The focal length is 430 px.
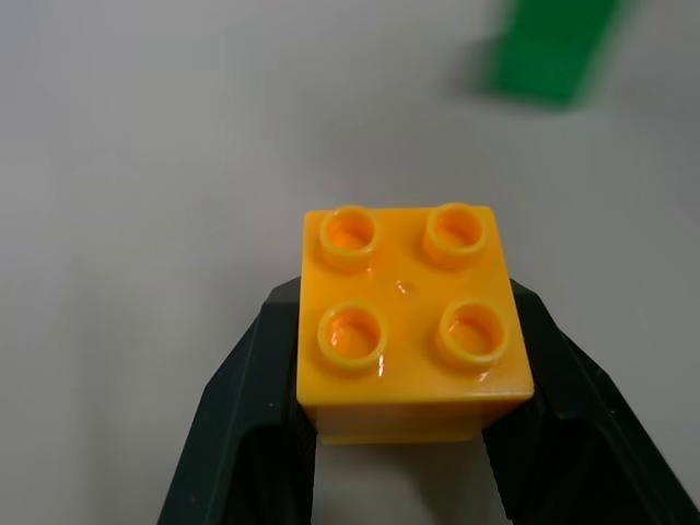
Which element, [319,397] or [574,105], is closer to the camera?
[319,397]

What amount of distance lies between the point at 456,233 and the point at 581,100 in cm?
9.9

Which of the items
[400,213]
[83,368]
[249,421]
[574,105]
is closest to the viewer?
[249,421]

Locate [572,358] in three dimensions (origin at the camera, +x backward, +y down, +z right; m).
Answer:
(-0.065, 0.014, 0.034)

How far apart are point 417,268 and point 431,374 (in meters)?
0.018

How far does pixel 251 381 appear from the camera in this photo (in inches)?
2.42

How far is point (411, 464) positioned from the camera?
84 millimetres

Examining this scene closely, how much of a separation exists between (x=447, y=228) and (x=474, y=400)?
0.029m

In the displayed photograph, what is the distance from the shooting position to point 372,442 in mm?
82

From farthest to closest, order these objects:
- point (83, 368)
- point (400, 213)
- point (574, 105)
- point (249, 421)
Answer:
1. point (574, 105)
2. point (83, 368)
3. point (400, 213)
4. point (249, 421)

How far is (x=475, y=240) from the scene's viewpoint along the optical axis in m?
0.073

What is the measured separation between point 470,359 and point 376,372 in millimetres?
14

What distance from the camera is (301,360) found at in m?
0.064

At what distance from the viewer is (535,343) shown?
0.224ft

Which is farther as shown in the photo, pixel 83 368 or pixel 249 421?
pixel 83 368

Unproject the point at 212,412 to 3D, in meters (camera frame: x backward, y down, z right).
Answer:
(-0.059, 0.021, -0.019)

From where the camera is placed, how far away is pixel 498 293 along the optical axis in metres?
0.070

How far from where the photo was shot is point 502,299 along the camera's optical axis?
6.9 centimetres

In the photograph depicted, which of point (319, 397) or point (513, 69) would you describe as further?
point (513, 69)

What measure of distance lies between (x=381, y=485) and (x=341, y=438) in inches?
0.52

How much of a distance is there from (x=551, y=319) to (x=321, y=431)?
4.4 cm

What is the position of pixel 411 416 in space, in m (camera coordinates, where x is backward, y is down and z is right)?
(-0.067, 0.024, 0.010)

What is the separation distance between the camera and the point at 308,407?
6.3cm
